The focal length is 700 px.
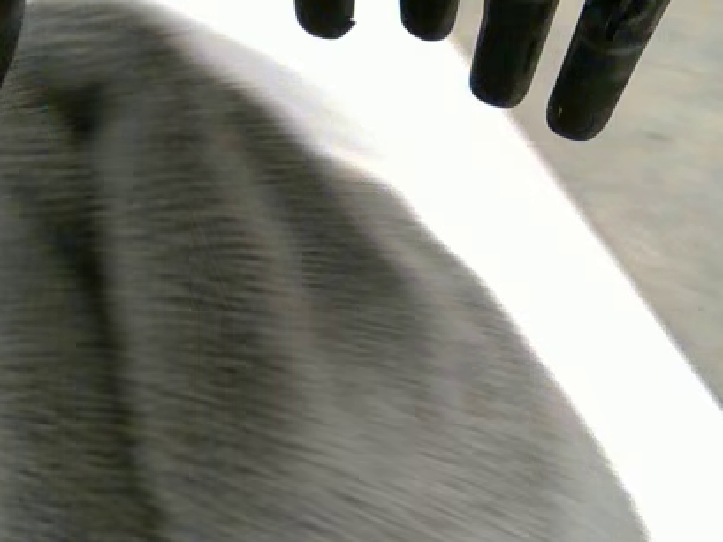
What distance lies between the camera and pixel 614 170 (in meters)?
0.719

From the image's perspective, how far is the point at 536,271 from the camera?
1.758 ft

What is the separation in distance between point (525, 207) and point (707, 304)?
7.35 inches

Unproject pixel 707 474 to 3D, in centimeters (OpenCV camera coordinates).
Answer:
(23.9, 14.1, 50.3)

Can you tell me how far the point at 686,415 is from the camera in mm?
552

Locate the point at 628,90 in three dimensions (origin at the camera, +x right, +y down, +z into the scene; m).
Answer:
(0.264, -0.180, 0.720)

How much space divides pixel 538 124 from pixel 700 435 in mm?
374

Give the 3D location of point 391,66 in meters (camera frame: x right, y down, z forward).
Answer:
(0.025, -0.178, 0.612)

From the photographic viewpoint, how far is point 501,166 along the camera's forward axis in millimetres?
649

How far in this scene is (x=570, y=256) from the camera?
61.4 cm

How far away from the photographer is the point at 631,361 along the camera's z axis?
0.547 meters

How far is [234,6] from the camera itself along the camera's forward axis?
463mm

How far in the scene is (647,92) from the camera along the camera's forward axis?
2.325 feet

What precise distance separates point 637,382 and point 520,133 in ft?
1.122

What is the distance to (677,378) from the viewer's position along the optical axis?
1.960ft
